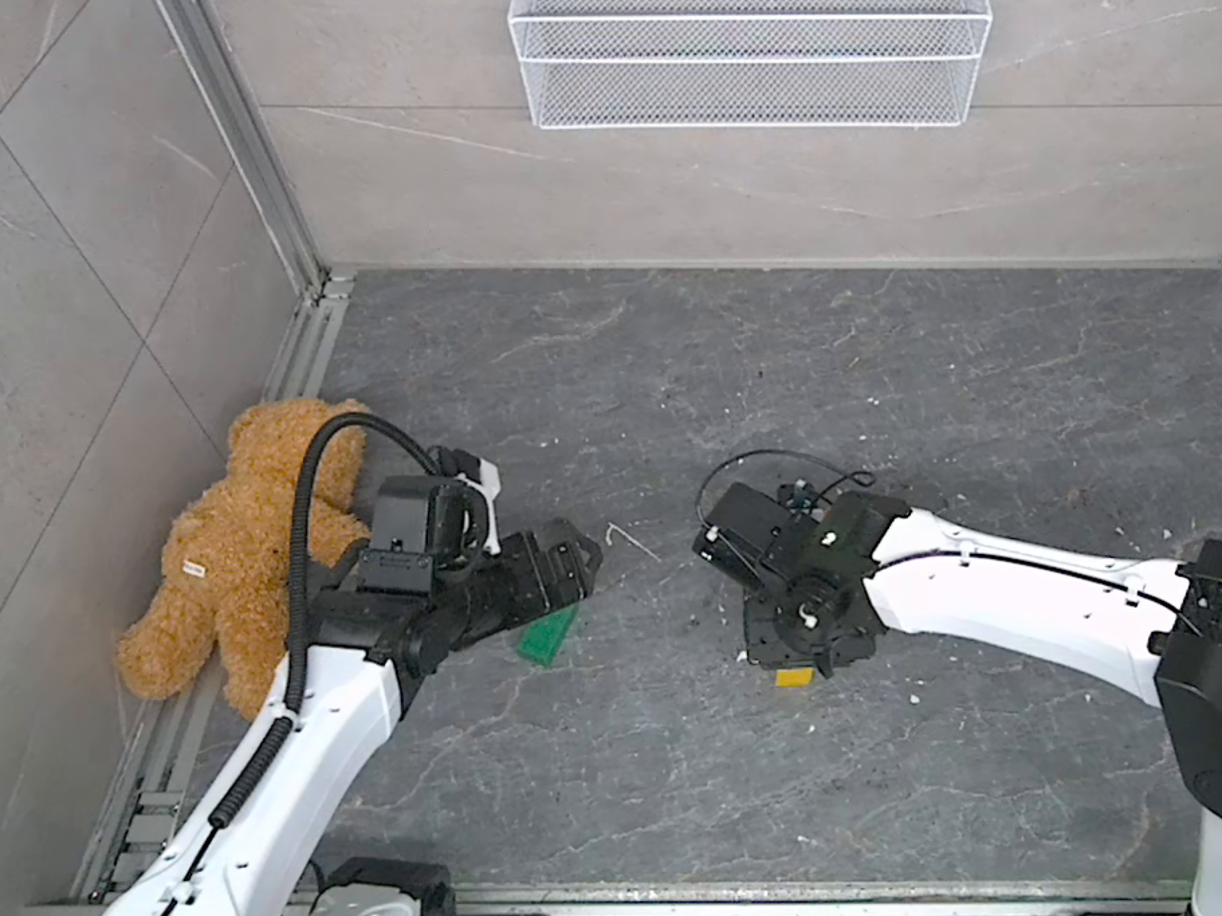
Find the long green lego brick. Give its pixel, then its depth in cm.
(542, 639), 90.6 cm
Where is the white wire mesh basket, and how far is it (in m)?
(593, 54), 0.956 m
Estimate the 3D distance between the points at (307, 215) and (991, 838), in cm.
102.2
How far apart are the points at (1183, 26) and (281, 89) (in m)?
0.965
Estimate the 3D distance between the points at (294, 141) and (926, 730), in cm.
92.7
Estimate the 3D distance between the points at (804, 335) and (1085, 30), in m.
0.449
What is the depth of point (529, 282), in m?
1.231
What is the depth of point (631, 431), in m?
1.080
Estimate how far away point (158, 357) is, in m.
0.956
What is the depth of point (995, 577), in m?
0.551
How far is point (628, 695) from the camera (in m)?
0.892
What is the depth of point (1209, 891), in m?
0.621
